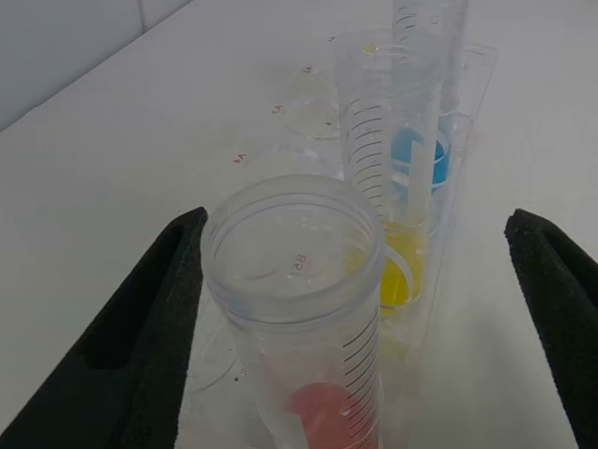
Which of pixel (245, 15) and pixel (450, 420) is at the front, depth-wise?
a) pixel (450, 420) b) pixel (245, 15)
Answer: a
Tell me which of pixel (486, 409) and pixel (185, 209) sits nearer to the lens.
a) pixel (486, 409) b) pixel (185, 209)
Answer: a
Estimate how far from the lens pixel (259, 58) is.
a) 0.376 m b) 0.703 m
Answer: a
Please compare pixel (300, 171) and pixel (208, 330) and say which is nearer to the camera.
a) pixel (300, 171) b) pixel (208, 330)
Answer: b
